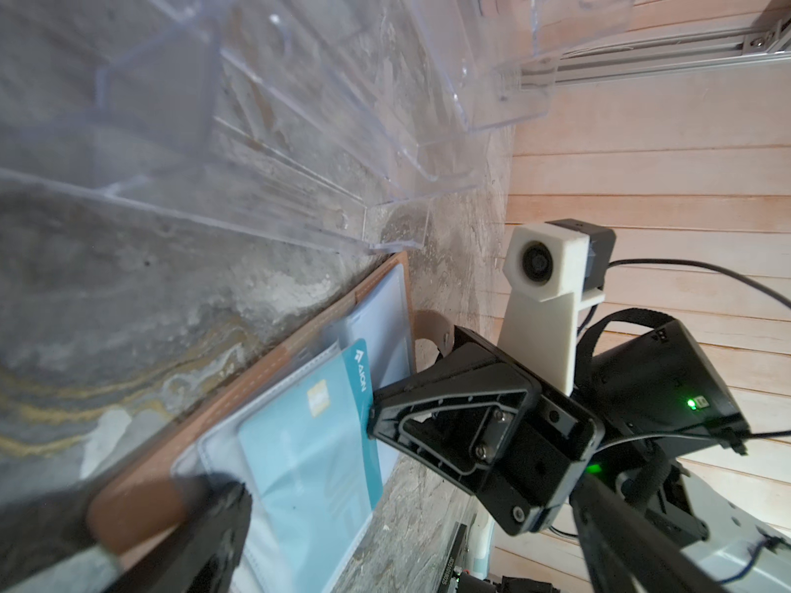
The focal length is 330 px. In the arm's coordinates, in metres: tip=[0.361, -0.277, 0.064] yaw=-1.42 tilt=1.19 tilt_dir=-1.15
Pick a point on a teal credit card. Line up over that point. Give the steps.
Teal credit card: at (310, 451)
Spot straight below the gripper: (291, 453)
Error right in the picture ≈ 0.009 m
Error up in the picture ≈ -0.005 m
Picture right, in the arm's axes = (cos(yaw), sin(yaw)) = (cos(-1.42), sin(-1.42)) = (0.150, -0.989)
Picture up, in the arm's axes = (-sin(yaw), cos(yaw)) = (0.989, 0.150)
Move = error right * picture right + error up * picture up = 0.009 * (0.150, -0.989) + (-0.005) * (0.989, 0.150) = (-0.004, -0.010) m
Target = tip + move = (0.361, -0.277) + (-0.004, -0.010) = (0.357, -0.287) m
Length of the move = sqrt((-0.004)^2 + (-0.010)^2) = 0.011 m
Lined up to begin with (within 0.02 m)? 0.011 < 0.02, so yes
